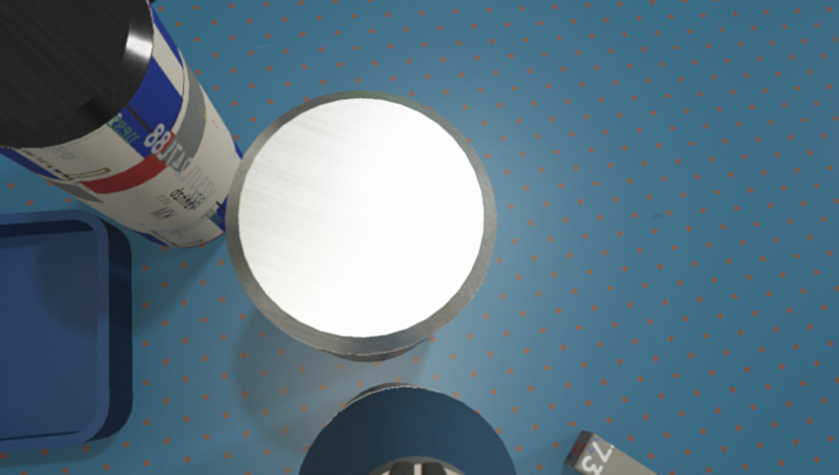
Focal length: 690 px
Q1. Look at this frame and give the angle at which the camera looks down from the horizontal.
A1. 78 deg

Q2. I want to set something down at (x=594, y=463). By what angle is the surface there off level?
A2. 0 deg

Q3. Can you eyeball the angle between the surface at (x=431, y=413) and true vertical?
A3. 25 deg

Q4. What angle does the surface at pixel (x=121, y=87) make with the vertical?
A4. 45 deg

